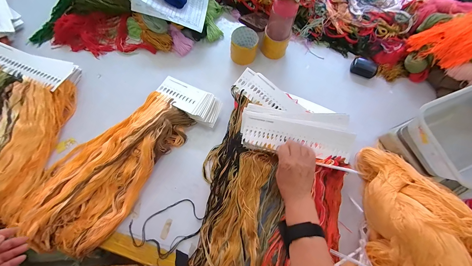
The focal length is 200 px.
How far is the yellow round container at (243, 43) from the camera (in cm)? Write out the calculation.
Opposite edges: (244, 26), (244, 65)
Real size ≈ 12.0 cm
Size in pixels = 65 − 26 = 39 px
Depth = focal length × real size / size in pixels = 200 × 12.0 / 39 = 61.5 cm
